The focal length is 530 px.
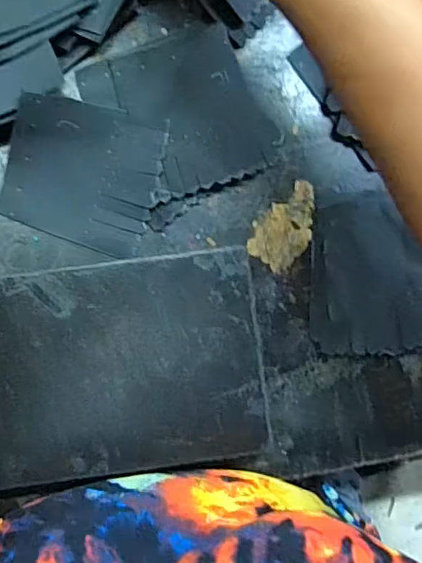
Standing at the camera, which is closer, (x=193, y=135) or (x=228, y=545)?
(x=228, y=545)

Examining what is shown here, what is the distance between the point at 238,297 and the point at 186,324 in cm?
3.6

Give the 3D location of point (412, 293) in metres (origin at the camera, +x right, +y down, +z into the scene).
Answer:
(0.126, 0.009, 0.379)

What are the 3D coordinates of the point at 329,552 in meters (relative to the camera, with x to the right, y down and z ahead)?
(0.047, 0.114, 0.234)

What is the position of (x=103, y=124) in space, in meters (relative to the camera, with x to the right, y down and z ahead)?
(-0.070, -0.098, 0.327)

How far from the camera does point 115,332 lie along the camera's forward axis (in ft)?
1.054

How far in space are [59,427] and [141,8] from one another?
274mm

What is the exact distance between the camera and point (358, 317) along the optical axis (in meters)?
0.368

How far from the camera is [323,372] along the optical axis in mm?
370

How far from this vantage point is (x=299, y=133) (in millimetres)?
367

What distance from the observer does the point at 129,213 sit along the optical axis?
1.110 feet

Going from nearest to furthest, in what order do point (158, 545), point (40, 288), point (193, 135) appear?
1. point (158, 545)
2. point (40, 288)
3. point (193, 135)

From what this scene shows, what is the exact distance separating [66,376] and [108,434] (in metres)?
0.044

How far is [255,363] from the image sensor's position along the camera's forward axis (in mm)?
338

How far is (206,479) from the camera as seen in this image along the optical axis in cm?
32.2

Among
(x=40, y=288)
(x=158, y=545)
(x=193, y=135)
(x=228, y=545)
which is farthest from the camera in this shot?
(x=193, y=135)

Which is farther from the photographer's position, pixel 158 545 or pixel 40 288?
pixel 40 288

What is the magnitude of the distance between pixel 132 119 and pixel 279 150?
0.098m

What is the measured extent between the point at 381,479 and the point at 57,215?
480 millimetres

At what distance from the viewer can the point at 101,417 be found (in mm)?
318

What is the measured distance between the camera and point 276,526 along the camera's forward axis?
0.812 feet

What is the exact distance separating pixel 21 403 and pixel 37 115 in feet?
0.582

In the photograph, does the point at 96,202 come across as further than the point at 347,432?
No
